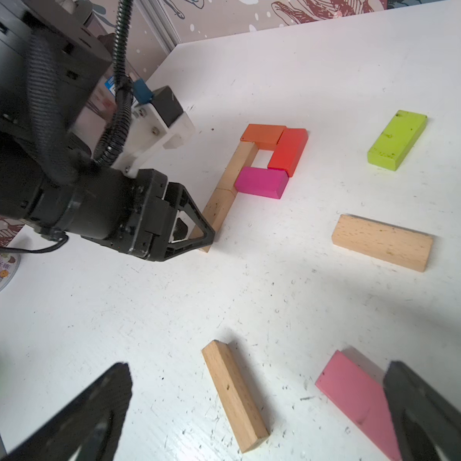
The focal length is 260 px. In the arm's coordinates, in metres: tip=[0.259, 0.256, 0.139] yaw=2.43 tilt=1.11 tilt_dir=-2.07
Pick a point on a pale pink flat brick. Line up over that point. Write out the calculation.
Pale pink flat brick: pixel (350, 391)
Spot straight below the gripper: (325, 399)
Error right in the image ≈ 0.021 m
Error up in the image ≈ 0.003 m
Image right, in the arm's axes = (cos(yaw), sin(yaw)) = (cos(2.43), sin(2.43)) = (-0.757, 0.653)
Image up, in the arm's axes = (-sin(yaw), cos(yaw)) = (-0.653, -0.757)
Move = error right × image right + error up × image up = 0.021 × (-0.757, 0.653) + 0.003 × (-0.653, -0.757) = (-0.018, 0.011) m
Target = tip + move = (0.259, 0.256) + (-0.018, 0.011) = (0.241, 0.267) m
Distance to move = √((-0.018)² + 0.011²) = 0.021 m
Lined up before moving (within 0.02 m)? 0.021 ≥ 0.02, so no
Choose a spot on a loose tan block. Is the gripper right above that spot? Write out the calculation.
Loose tan block: pixel (234, 395)
Spot straight below the gripper: (325, 399)
Error right in the image ≈ -0.063 m
Error up in the image ≈ 0.003 m
Image right, in the arm's axes = (cos(yaw), sin(yaw)) = (cos(2.43), sin(2.43)) = (-0.757, 0.653)
Image up, in the arm's axes = (-sin(yaw), cos(yaw)) = (-0.653, -0.757)
Move = error right × image right + error up × image up = -0.063 × (-0.757, 0.653) + 0.003 × (-0.653, -0.757) = (0.046, -0.043) m
Target = tip + move = (0.259, 0.256) + (0.046, -0.043) = (0.305, 0.213) m
Distance to move = √(0.046² + (-0.043)²) = 0.063 m
Lined up (within 0.02 m)? 0.063 ≥ 0.02, so no
